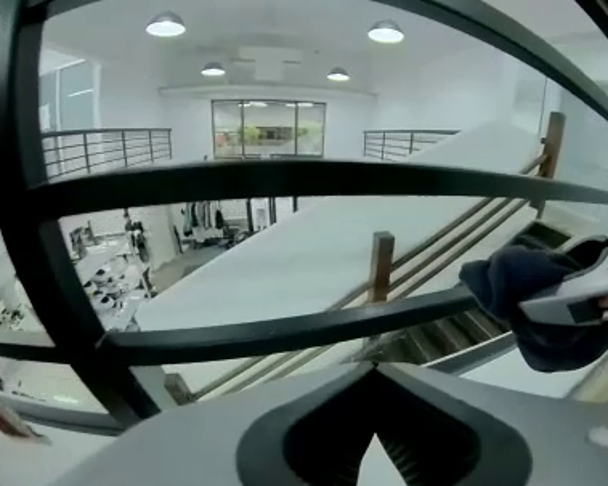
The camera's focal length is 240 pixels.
Guess how far the spot at (509, 137) is from the lens. Give it in centimeters.
164 cm
Report the depth value at the spot at (182, 295). Give it in centimeters.
193 cm
How far is the spot at (172, 299) from where the picture was taken, in centimeters?
193 cm
How far from the camera would you say the spot at (482, 63) is, in centimeters?
251 cm
In terms of distance from the camera, does the spot at (304, 119) exceed the spot at (445, 202)? (Y/N)
Y
Roughly how far is the spot at (328, 114) from the spot at (172, 299) in the actual scene, in centimeters?
709 cm
